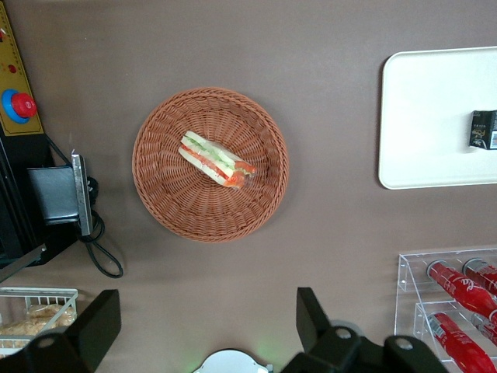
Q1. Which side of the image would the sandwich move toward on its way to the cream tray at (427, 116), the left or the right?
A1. right

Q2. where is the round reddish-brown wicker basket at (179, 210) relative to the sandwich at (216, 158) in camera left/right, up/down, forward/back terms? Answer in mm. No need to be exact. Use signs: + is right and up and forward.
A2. [-87, -97, +108]

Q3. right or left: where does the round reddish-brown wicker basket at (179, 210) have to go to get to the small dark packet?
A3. right

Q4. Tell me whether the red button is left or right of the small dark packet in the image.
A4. left

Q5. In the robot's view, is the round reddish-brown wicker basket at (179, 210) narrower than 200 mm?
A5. no

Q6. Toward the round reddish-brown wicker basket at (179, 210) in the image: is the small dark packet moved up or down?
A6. down

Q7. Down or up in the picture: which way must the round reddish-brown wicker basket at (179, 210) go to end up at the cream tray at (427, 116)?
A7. up

